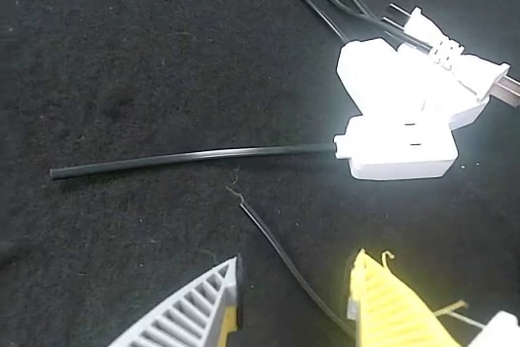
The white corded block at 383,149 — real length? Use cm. ~5.6 centimeters.
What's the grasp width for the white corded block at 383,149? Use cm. ~2.6 centimeters.
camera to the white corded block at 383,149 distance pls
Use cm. ~20.9 centimeters.
